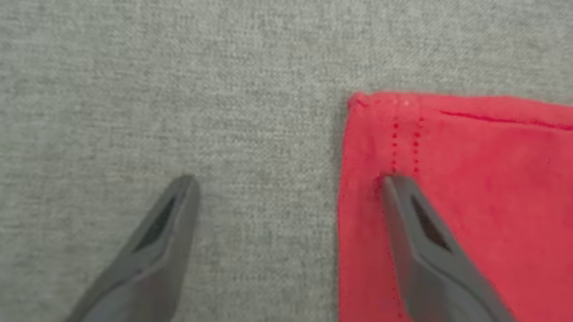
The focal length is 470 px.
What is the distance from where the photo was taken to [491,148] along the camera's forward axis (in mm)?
105

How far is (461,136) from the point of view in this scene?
0.10 meters

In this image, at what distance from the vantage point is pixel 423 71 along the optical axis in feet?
0.35

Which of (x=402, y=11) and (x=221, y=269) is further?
(x=402, y=11)

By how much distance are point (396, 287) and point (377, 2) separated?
2.58 inches

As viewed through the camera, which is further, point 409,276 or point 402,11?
point 402,11

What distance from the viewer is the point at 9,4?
3.91 inches

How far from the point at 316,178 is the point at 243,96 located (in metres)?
0.02

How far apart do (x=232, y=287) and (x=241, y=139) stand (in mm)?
30

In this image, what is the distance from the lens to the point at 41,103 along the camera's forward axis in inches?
3.72

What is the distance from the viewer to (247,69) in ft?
0.34

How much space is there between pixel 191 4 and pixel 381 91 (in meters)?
0.05

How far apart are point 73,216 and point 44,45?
0.04 m

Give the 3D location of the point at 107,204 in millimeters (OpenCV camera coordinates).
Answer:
(-35, 9, 91)

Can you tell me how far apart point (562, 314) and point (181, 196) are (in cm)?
8.3

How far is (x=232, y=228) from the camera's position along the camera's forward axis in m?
0.09

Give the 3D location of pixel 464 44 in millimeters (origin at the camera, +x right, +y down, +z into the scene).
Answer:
(42, -28, 111)

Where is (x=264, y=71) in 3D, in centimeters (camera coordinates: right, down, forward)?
(-0.5, -2.0, 10.2)

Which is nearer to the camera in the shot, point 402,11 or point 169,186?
point 169,186

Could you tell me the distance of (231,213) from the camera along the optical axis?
0.09 meters

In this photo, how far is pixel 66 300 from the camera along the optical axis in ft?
0.28
